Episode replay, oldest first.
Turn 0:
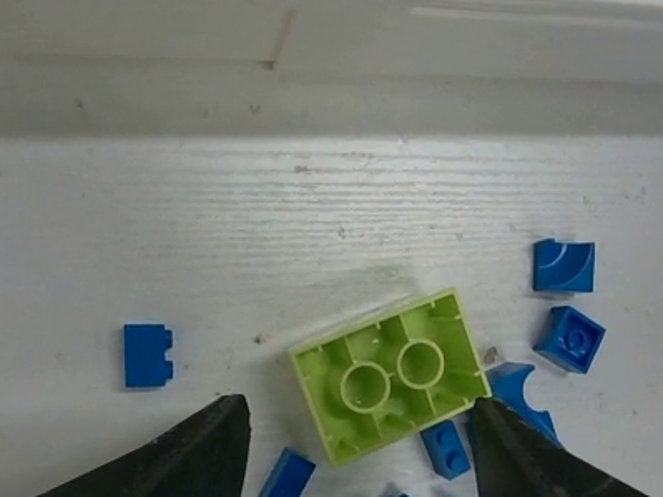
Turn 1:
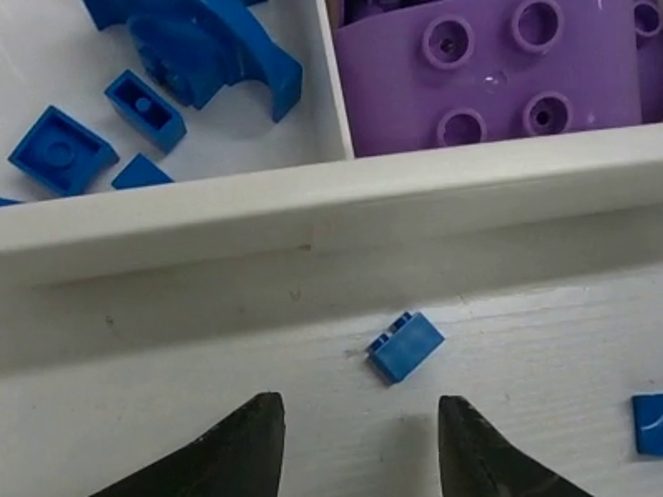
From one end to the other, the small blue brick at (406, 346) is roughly 0.018 m.
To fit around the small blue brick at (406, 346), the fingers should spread 0.012 m.
